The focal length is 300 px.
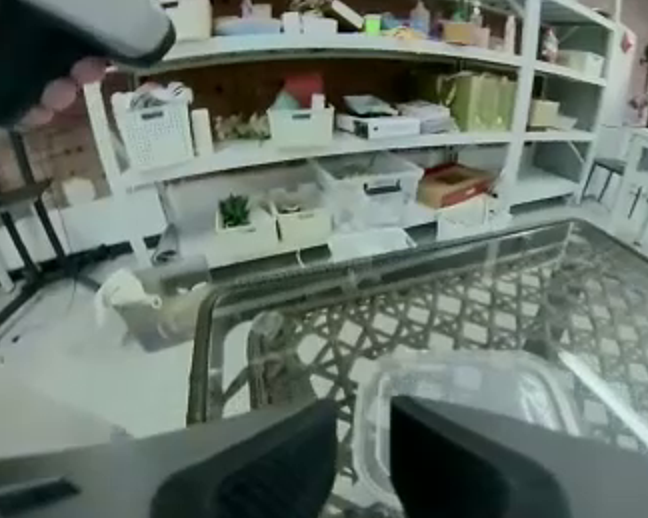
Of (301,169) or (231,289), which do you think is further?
(301,169)

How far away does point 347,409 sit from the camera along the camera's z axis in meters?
0.233

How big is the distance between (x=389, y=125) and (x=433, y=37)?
0.518 metres

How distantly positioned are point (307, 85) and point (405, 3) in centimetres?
95.6

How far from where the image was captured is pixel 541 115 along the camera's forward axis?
4.594ft

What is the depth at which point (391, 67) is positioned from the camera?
1.637 meters

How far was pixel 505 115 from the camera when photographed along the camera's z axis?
1375 millimetres

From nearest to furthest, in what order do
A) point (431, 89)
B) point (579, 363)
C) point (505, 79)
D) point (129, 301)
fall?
point (579, 363) < point (129, 301) < point (505, 79) < point (431, 89)

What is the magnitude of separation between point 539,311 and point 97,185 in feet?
6.637

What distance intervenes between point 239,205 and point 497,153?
2.077 meters

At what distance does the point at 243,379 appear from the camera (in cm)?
26.5

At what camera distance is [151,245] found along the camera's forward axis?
5.797 feet

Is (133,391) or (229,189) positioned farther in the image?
(229,189)

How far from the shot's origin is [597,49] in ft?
4.559

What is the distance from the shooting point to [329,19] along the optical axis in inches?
38.94

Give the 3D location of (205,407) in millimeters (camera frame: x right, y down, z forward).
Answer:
(-96, 117, 223)

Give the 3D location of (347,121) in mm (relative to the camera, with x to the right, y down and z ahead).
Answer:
(98, -643, 1320)

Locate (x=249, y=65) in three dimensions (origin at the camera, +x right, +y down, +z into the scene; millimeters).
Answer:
(-428, -1041, 1453)

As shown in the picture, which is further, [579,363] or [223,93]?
[223,93]

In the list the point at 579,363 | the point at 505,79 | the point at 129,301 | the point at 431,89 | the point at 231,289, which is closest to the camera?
the point at 579,363

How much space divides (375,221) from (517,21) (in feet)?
6.402

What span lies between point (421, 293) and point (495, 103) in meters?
1.516

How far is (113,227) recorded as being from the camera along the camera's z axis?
1.653 metres
